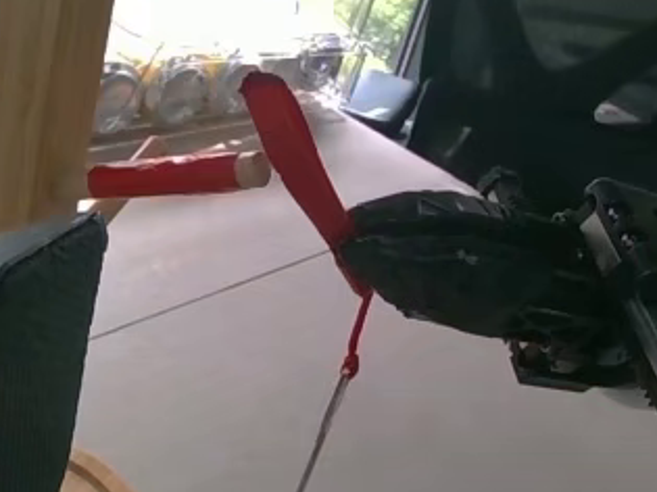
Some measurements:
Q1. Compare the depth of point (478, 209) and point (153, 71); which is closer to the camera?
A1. Point (478, 209).

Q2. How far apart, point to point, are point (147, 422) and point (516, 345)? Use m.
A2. 0.213 meters.

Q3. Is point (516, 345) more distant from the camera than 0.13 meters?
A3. Yes.

